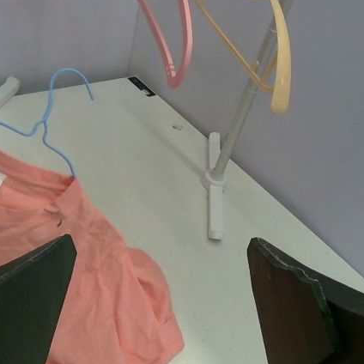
- how far forward must the claw go to be level with the shirt located at x=3, y=228
- 16.8 cm
- In which lateral direction, left or right, does the shirt located at x=3, y=228 sit relative to the gripper?
- left
